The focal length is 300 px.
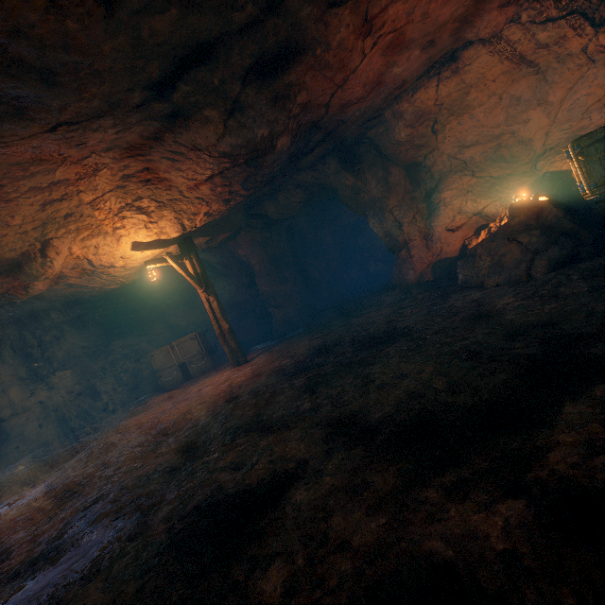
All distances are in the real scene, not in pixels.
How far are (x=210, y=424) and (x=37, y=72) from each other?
5075 millimetres

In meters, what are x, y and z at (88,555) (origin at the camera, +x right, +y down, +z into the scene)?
(-1.93, 2.28, 2.73)

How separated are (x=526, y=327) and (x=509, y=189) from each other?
23.1 feet

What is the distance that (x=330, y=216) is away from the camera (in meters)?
16.2

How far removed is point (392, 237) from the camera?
10.7 meters

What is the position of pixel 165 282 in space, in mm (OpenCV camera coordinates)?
(-6897, -1026, 15273)

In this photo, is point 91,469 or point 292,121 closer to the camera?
point 91,469

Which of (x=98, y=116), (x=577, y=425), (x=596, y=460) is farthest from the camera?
(x=98, y=116)

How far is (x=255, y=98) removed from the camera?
5305 millimetres

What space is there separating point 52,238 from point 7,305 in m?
5.45

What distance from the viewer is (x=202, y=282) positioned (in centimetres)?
1015

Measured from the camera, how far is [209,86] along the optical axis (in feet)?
15.8

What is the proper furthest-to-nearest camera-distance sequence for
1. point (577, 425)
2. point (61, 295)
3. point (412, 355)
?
point (61, 295) > point (412, 355) > point (577, 425)

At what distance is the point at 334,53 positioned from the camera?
514cm

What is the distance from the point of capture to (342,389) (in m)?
3.96

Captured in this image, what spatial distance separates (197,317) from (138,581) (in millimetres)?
14699

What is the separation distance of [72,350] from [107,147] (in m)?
12.1

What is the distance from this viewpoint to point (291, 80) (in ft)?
17.3

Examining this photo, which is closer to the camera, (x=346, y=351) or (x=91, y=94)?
(x=91, y=94)

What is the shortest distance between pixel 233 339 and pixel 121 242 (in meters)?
4.40

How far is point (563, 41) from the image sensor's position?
6.41 meters

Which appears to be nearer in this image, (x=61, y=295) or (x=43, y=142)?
(x=43, y=142)

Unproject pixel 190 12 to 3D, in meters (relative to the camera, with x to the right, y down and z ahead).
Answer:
(-1.30, -3.36, 3.51)
